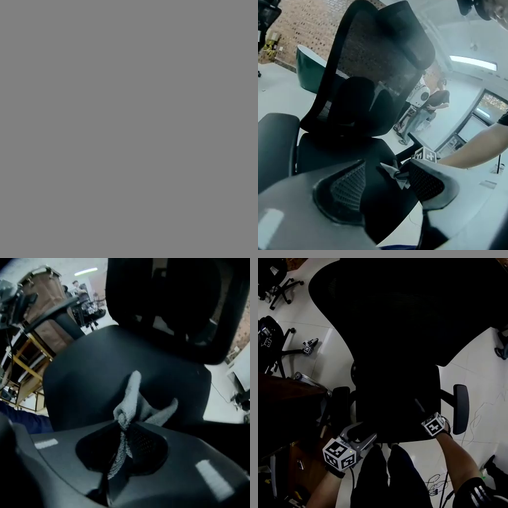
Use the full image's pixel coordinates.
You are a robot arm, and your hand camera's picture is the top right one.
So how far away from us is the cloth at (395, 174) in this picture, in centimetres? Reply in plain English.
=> Around 38.8cm.
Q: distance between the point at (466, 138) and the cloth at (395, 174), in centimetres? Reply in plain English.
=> It's about 277.2cm.
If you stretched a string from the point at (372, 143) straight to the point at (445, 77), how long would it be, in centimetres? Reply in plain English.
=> Estimated: 338.9cm.
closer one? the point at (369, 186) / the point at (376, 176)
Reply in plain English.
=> I'd say the point at (369, 186).
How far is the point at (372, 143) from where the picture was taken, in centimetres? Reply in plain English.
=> It's roughly 53.2cm from the lens.
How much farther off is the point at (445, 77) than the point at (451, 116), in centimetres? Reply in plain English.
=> 31.3cm more distance.
